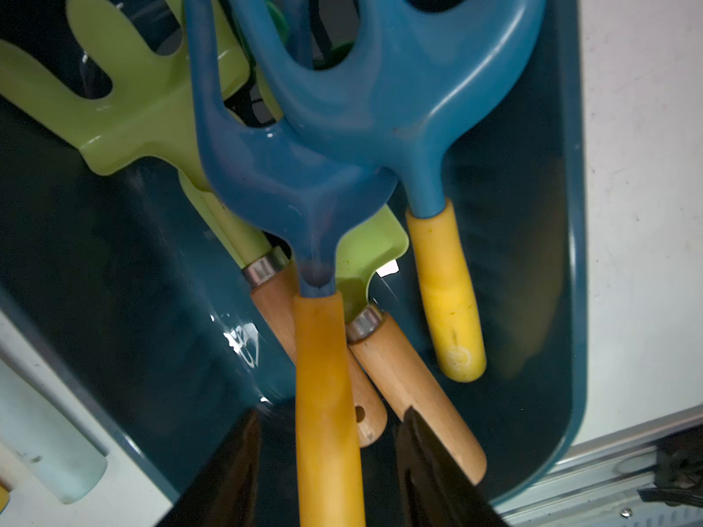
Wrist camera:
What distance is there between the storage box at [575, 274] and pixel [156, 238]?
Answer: about 0.165m
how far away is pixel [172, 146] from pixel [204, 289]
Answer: about 0.070m
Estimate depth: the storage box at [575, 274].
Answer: about 0.100m
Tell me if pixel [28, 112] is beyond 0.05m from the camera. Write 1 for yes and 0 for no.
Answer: 1
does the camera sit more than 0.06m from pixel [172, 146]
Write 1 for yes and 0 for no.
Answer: 1
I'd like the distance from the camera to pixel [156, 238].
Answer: about 0.130m
